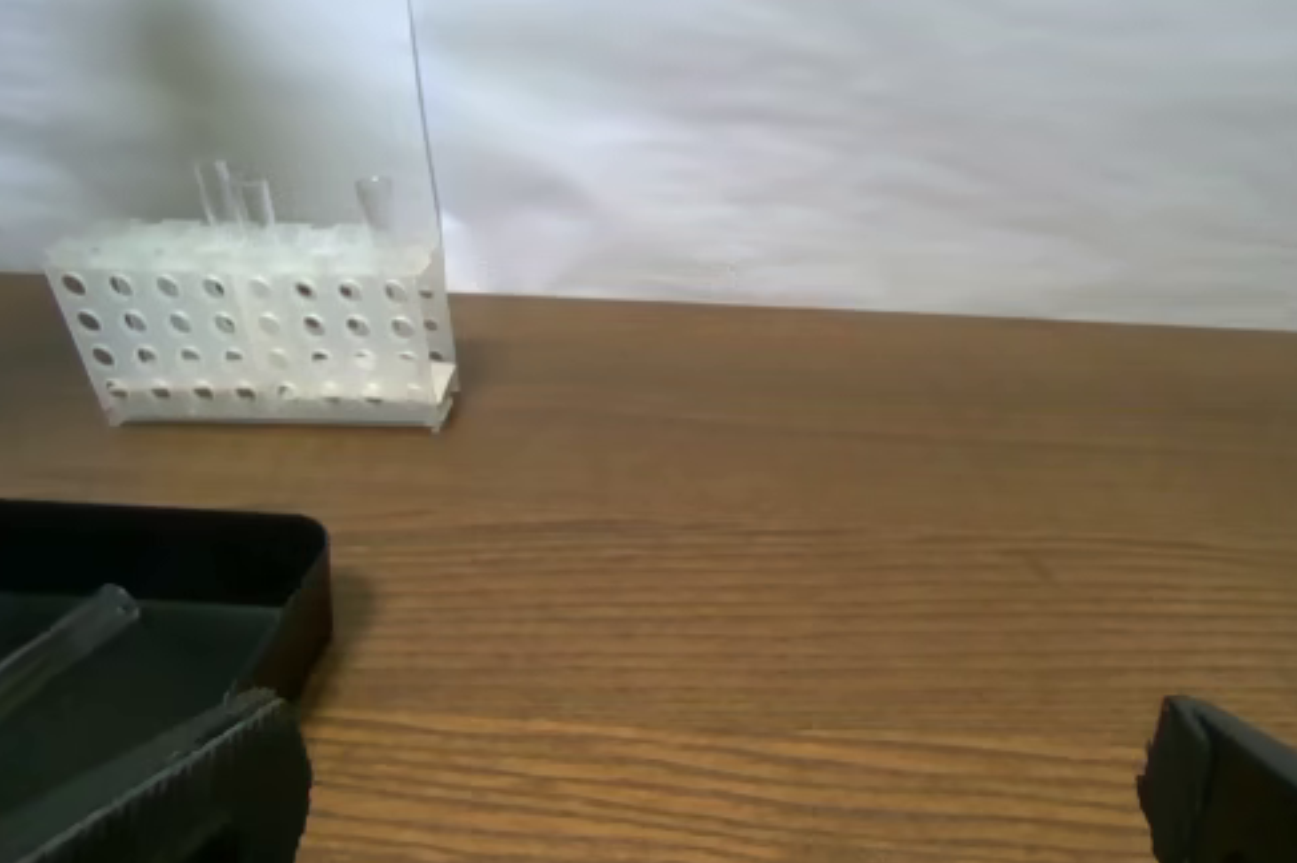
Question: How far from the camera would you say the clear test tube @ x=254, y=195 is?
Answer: Seen from the camera, the clear test tube @ x=254, y=195 lies at a depth of 0.585 m.

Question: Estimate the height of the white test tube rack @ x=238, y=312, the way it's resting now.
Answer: As it sits, the white test tube rack @ x=238, y=312 is 0.092 m tall.

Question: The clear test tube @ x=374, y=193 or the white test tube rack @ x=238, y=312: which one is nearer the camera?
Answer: Out of the clear test tube @ x=374, y=193 and the white test tube rack @ x=238, y=312, closest to the camera is the white test tube rack.

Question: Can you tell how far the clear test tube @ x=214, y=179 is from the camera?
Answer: In camera coordinates, the clear test tube @ x=214, y=179 has a depth of 0.583 m.

